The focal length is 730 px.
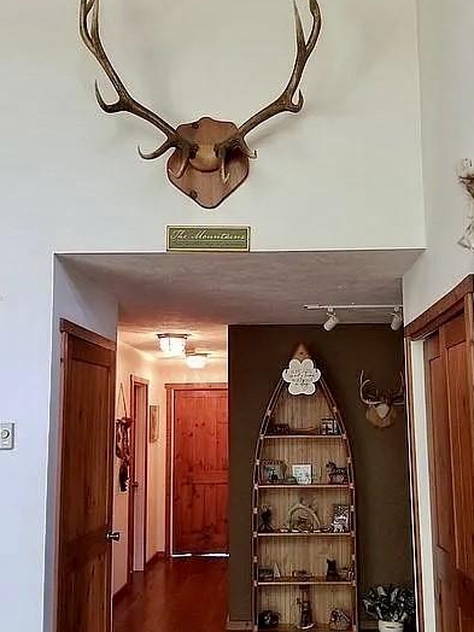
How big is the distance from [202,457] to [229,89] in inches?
243

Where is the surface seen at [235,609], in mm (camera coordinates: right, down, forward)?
(-8, 2238, 5533)

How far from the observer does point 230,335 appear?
5822 mm

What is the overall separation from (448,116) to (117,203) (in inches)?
59.0

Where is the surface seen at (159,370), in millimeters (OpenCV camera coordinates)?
(-922, 659, 8803)

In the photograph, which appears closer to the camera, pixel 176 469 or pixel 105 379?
pixel 105 379

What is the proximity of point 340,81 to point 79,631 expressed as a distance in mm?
2992

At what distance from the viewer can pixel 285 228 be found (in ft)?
10.9

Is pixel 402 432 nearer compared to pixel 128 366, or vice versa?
pixel 402 432

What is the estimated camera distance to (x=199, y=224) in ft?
11.0

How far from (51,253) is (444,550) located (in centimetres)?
221

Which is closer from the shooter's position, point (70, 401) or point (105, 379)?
point (70, 401)

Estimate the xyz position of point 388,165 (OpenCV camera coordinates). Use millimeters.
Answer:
(694, -685, 3326)

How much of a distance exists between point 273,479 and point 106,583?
172 centimetres

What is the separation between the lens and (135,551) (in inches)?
298

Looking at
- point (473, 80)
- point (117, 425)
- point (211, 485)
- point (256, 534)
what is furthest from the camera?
point (211, 485)

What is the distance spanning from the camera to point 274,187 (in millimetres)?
3363

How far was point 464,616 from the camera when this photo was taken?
2.85 metres

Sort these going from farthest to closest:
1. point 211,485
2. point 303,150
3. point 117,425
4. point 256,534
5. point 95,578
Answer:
point 211,485, point 117,425, point 256,534, point 95,578, point 303,150

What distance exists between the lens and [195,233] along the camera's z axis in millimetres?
3335

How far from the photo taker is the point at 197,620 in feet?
19.0

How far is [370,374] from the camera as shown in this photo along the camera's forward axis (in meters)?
5.72

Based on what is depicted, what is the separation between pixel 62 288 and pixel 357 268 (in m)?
1.45
